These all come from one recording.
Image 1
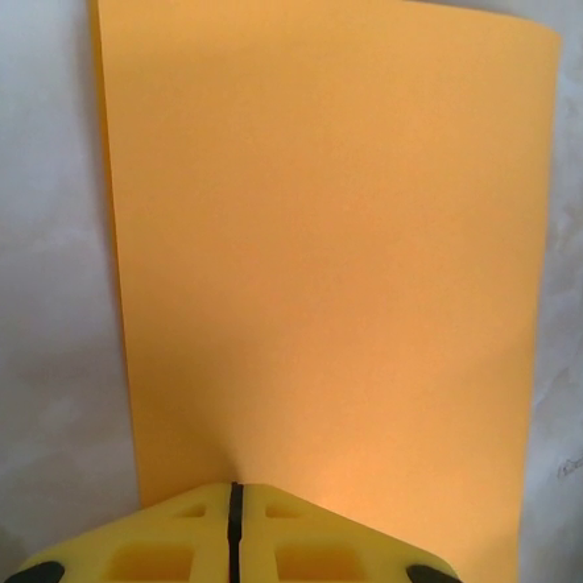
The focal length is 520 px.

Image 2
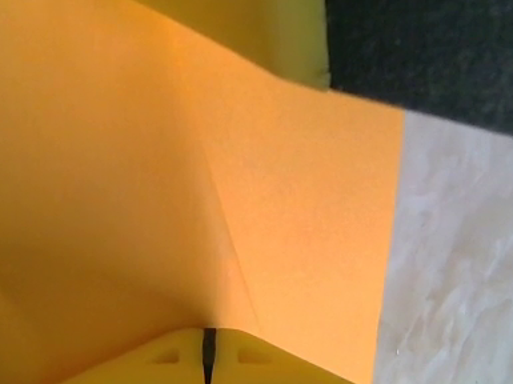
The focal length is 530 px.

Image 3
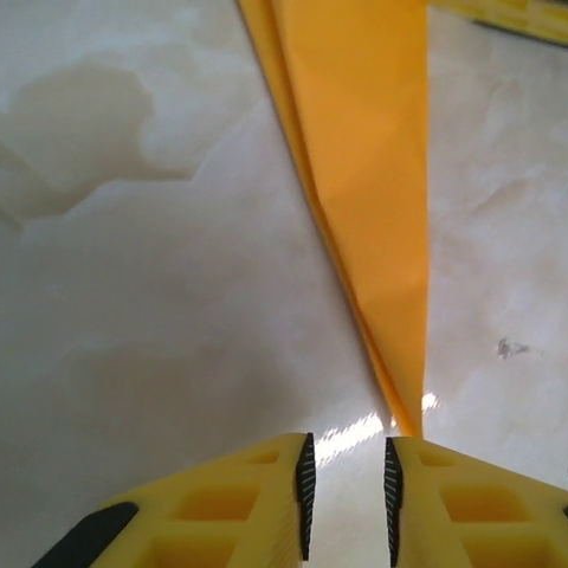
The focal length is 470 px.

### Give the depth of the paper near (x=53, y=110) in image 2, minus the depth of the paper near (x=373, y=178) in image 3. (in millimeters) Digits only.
-47

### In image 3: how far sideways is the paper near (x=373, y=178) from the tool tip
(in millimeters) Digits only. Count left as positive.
-5

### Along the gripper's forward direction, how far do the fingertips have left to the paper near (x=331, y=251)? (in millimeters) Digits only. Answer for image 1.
24

